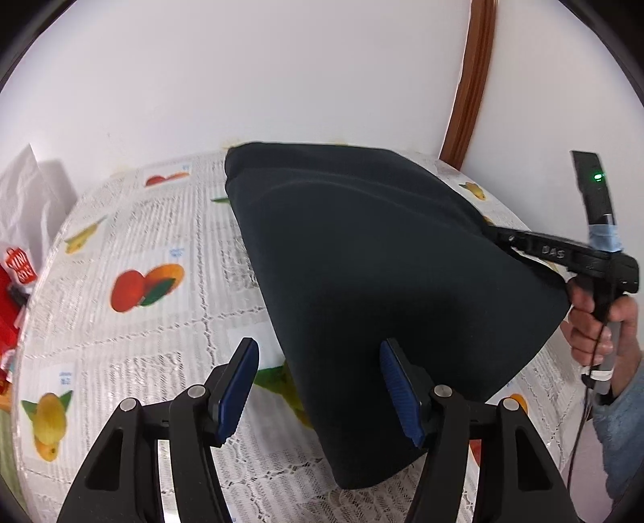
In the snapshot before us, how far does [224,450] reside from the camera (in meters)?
0.111

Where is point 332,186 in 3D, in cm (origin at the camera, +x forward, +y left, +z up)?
(20.5, -1.2, 7.8)

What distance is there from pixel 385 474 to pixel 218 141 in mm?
529

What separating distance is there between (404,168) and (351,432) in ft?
0.891

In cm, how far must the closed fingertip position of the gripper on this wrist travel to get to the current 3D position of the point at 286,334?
1.8

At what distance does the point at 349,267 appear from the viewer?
0.151 metres

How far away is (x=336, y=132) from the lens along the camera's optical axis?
0.488m

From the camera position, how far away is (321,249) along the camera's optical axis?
16.0 cm

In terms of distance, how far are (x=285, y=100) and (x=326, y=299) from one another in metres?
0.447

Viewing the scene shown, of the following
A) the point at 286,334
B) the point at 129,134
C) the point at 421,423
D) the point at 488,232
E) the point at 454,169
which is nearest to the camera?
the point at 421,423

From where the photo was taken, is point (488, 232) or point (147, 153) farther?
point (147, 153)

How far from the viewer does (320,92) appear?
0.405 meters

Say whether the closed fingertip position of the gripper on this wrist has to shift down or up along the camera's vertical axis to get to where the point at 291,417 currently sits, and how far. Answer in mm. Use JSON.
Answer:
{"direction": "down", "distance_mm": 50}

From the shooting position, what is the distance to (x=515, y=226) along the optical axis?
1.292 feet

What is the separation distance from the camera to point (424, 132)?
0.566 meters

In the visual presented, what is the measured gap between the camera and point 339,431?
0.338 ft

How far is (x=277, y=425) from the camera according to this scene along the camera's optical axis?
12.8 cm

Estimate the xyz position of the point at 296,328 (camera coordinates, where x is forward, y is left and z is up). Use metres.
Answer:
(0.131, 0.012, -0.027)

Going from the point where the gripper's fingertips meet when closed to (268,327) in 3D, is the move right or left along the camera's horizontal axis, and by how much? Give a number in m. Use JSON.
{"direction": "left", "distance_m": 0.036}

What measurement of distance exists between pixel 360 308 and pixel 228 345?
9.4 centimetres

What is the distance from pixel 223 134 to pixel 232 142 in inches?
1.06

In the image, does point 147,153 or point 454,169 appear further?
point 454,169

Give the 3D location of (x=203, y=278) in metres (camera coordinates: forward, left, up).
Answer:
(0.198, 0.100, -0.001)

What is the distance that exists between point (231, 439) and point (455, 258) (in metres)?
0.195

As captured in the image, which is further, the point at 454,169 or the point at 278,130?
the point at 454,169

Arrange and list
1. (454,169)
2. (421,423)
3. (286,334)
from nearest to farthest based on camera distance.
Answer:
(421,423) → (286,334) → (454,169)

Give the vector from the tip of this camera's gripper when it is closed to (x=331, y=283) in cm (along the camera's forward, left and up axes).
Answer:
(1.3, -0.7, 3.1)
